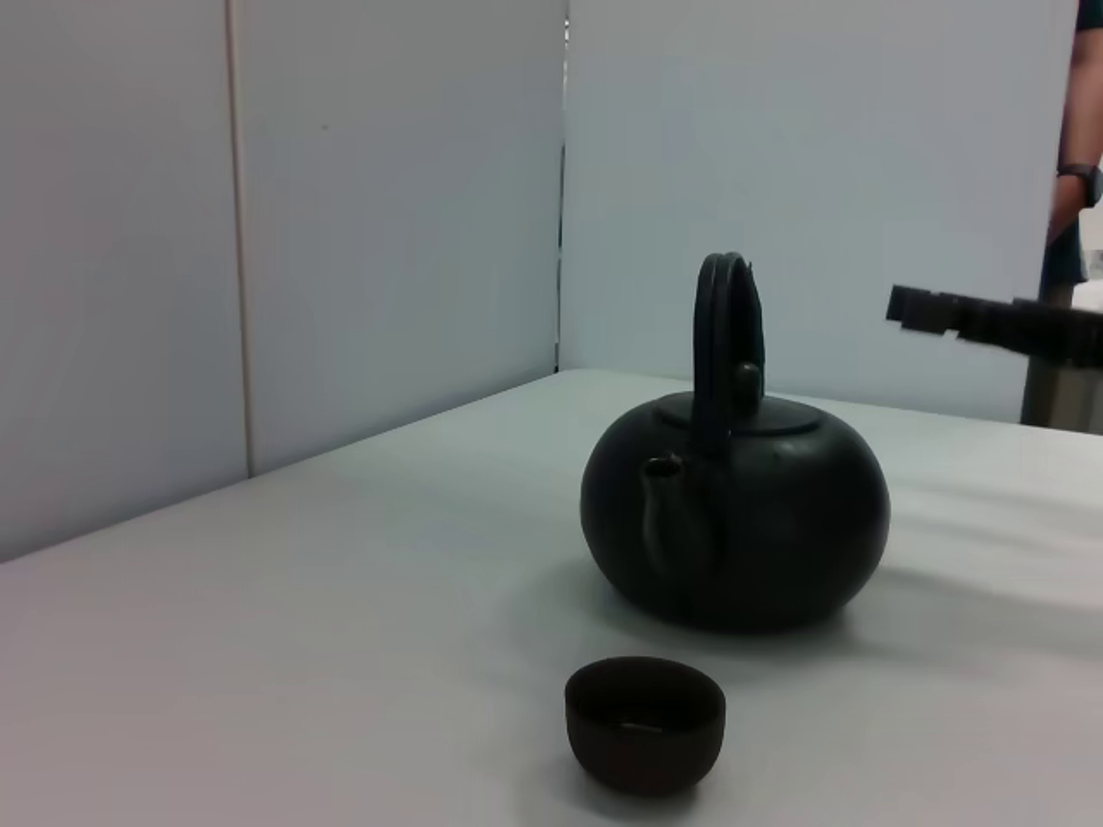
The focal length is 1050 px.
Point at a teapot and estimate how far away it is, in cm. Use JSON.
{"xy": [736, 500], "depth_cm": 41.2}
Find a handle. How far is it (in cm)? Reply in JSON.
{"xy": [729, 352], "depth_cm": 42.5}
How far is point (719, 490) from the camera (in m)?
0.413
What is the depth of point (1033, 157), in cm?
79.3
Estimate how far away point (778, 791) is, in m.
0.337
